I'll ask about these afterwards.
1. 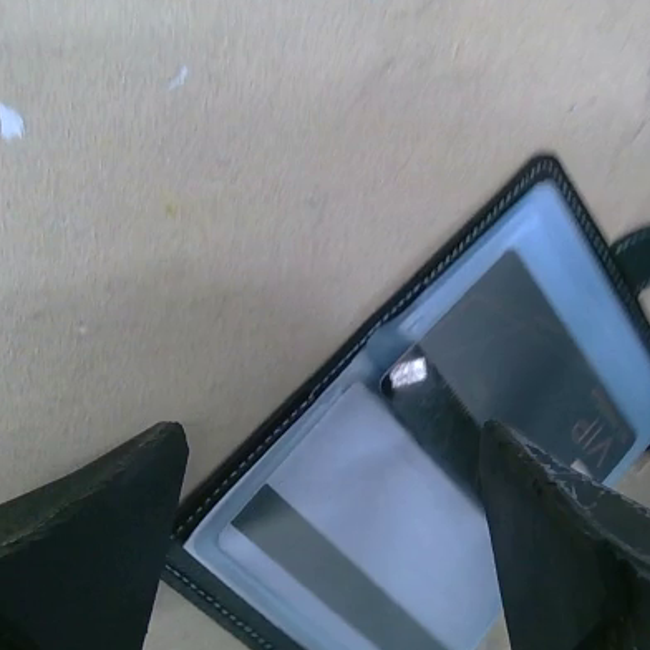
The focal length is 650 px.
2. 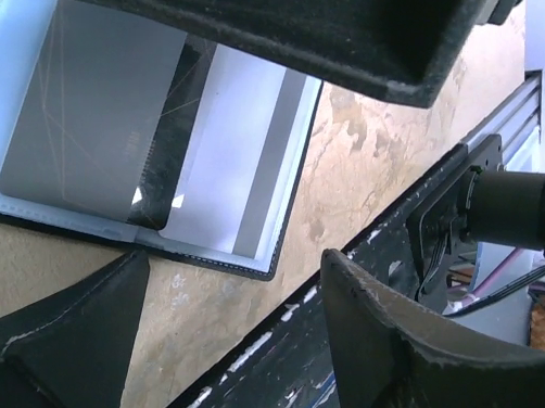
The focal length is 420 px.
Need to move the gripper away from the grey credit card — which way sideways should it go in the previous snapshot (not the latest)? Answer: left
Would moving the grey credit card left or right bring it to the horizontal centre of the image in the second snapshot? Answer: right
